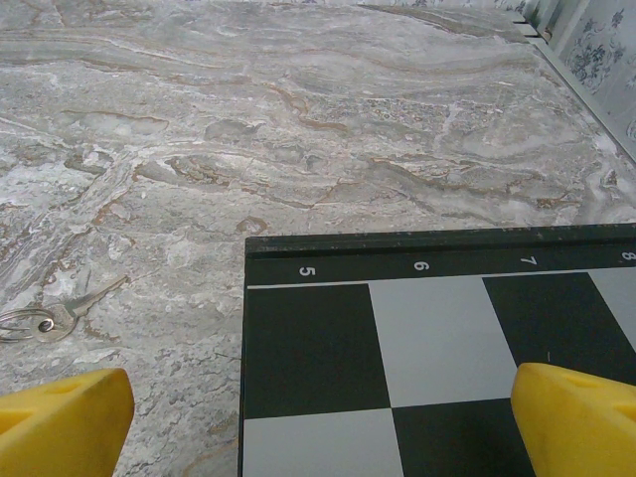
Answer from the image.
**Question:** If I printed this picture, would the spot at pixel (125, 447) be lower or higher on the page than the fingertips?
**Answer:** Lower.

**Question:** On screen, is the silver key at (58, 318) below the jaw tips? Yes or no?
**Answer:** No.

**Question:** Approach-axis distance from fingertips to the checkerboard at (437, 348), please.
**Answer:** 0.022 metres.

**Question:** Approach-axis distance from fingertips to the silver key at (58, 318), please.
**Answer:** 0.060 metres.

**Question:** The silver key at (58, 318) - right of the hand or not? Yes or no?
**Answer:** No.

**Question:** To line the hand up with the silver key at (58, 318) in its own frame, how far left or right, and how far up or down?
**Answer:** 0.110 metres left, 0.027 metres down.

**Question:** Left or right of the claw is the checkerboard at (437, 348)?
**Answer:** Right.

